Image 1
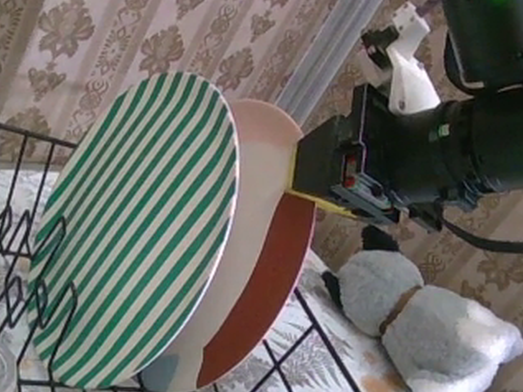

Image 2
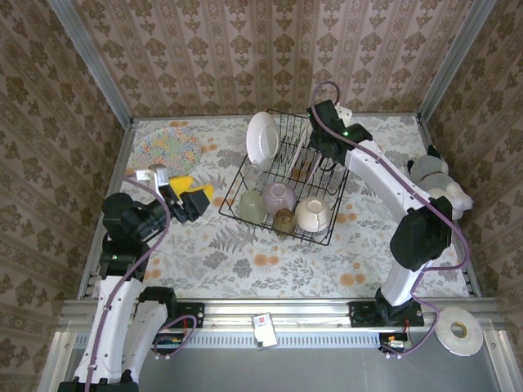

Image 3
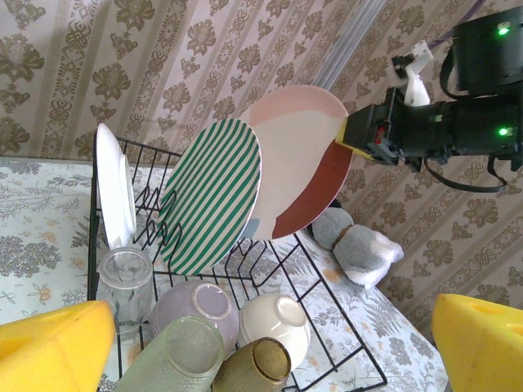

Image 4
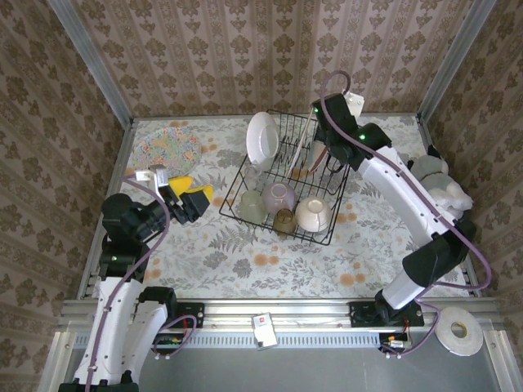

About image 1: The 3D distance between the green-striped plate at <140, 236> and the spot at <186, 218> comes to 4.8cm.
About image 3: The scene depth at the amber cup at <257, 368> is 33.1cm.
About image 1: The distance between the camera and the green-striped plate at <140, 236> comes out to 45.9cm.
